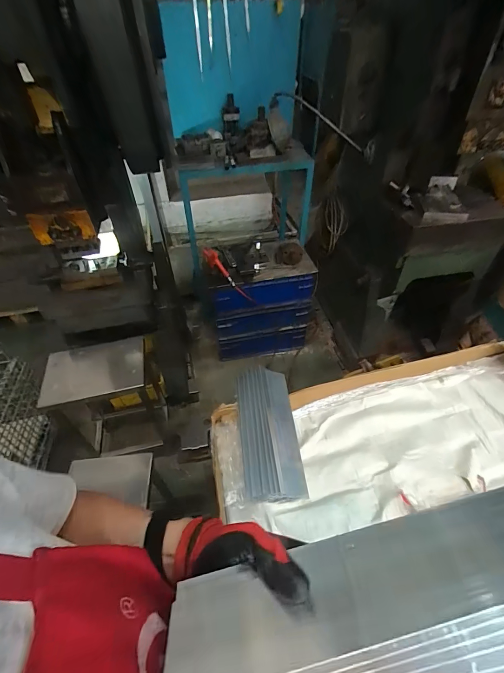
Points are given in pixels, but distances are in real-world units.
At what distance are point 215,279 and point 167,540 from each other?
1.132m

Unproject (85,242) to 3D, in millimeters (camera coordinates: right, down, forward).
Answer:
(-520, -293, 1014)

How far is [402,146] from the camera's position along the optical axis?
114.6 cm

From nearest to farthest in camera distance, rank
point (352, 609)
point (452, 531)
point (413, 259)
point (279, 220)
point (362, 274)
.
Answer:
point (352, 609) < point (452, 531) < point (413, 259) < point (362, 274) < point (279, 220)

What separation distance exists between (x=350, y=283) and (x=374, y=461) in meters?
0.919

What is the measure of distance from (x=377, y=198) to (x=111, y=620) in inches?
58.03

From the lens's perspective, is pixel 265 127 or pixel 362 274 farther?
pixel 362 274

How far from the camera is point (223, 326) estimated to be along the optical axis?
1.610 m

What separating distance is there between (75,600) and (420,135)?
138.8cm

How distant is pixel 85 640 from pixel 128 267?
42.71 inches

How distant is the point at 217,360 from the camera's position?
1.733m

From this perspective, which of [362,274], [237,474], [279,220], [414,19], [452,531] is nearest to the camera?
[452,531]

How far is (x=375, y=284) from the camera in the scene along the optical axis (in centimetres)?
142.9

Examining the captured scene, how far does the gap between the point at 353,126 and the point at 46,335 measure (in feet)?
5.862

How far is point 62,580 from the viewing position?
212 mm

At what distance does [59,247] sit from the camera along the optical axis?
0.981 m

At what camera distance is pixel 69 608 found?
0.666 feet

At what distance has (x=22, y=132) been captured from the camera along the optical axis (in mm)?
812

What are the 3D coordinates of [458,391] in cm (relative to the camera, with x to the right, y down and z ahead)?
(57.5, 15.2, 90.2)

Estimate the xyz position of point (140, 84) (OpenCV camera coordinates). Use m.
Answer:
(-0.340, -0.768, 0.991)

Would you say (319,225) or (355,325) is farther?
(319,225)

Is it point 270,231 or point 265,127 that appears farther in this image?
point 270,231

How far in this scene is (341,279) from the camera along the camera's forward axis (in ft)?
4.996
